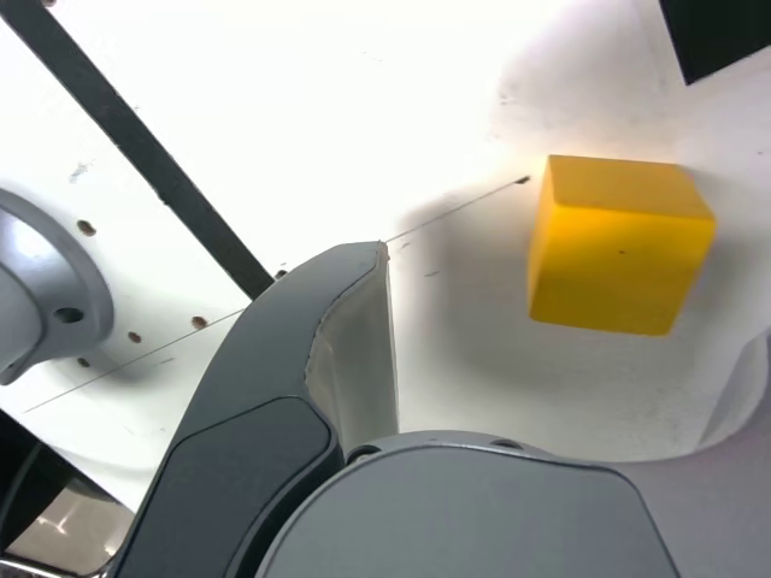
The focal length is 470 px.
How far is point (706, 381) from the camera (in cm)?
19.0
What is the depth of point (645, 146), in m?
0.147
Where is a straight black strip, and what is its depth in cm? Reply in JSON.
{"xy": [30, 21], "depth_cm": 17.4}
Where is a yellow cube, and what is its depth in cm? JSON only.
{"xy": [624, 228], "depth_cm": 11.9}
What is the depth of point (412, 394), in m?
0.237
